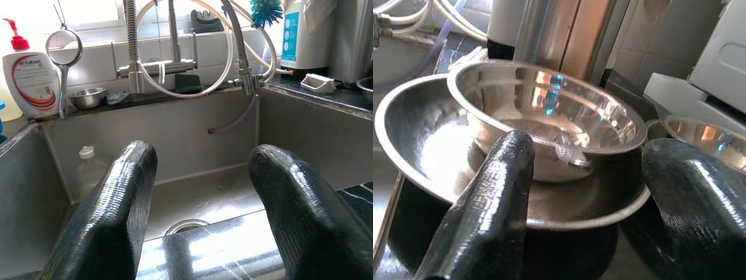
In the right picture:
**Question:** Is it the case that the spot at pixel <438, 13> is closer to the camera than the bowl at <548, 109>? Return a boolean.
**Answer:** False

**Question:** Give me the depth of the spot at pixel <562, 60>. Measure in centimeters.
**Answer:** 31.9 centimeters

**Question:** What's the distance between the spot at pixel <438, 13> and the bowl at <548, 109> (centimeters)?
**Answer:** 30.8 centimeters

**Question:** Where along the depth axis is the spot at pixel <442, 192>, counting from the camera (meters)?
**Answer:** 0.118 meters

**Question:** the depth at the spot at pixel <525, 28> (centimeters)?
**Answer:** 31.8 centimeters

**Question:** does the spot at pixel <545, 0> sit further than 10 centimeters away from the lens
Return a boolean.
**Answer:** True

